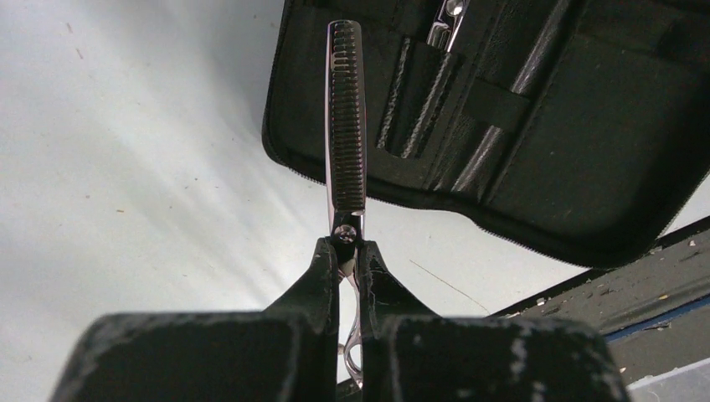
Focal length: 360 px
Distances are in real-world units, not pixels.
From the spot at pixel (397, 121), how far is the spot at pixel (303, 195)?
6.8 centimeters
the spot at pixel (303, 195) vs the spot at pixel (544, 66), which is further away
the spot at pixel (303, 195)
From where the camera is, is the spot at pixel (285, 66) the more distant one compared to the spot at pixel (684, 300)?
no
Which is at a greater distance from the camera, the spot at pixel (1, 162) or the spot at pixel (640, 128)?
the spot at pixel (1, 162)
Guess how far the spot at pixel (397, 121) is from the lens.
17.8 centimeters
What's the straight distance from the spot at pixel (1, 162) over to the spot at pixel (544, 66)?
28.6 centimeters
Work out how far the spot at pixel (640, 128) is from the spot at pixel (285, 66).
16.7 centimeters
